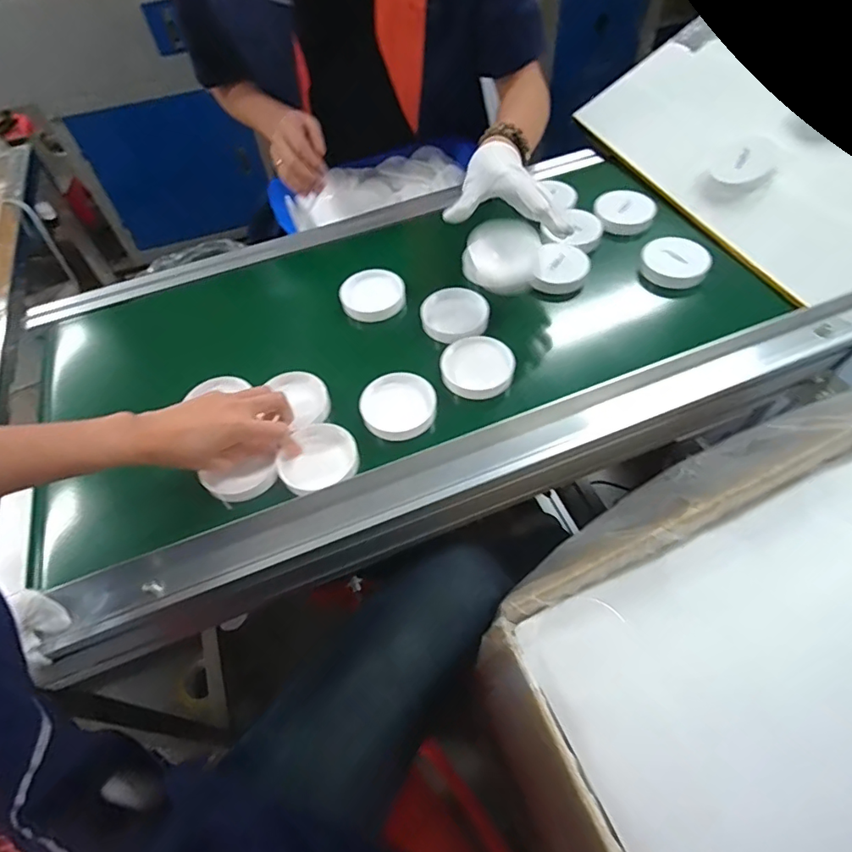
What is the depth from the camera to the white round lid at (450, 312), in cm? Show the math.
Opposite edges: (419, 316), (489, 316)
Actual span across the line of sight ≈ 8.4 cm
Span in the image = 489 - 419 = 70 px
Focal length ≈ 510 px
Distance from the camera = focal length × actual span / span in the image = 510 × 8.4 / 70 = 61.2 cm
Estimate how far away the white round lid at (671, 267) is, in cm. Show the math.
Opposite edges: (639, 264), (712, 264)
Actual span across the line of sight ≈ 9.2 cm
Span in the image = 712 - 639 = 73 px
Distance from the camera = focal length × actual span / span in the image = 510 × 9.2 / 73 = 64.3 cm
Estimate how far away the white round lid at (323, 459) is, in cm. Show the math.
Opposite edges: (277, 460), (360, 460)
Actual span across the line of sight ≈ 8.4 cm
Span in the image = 360 - 277 = 83 px
Distance from the camera = focal length × actual span / span in the image = 510 × 8.4 / 83 = 51.6 cm
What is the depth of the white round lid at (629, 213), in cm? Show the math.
Opposite edges: (593, 211), (657, 211)
Actual span across the line of sight ≈ 8.7 cm
Span in the image = 657 - 593 = 64 px
Distance from the camera = focal length × actual span / span in the image = 510 × 8.7 / 64 = 69.3 cm
